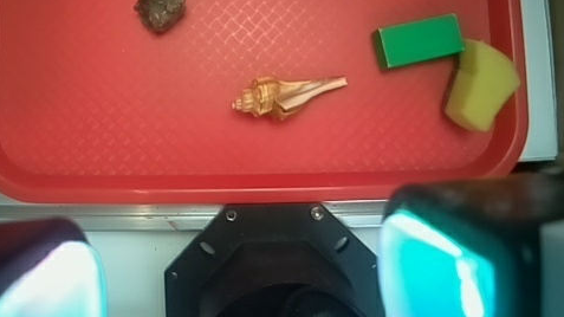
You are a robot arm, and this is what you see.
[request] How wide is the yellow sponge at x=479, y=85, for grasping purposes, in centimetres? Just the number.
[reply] 4.2
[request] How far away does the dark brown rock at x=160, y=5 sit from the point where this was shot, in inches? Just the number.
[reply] 10.8
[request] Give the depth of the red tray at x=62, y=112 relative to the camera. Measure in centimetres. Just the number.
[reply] 27.6
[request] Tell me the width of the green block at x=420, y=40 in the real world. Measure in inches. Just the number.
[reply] 1.1
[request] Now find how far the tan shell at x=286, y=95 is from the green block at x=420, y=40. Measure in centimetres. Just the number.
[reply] 10.6
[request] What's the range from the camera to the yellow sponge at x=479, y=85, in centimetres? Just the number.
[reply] 26.9
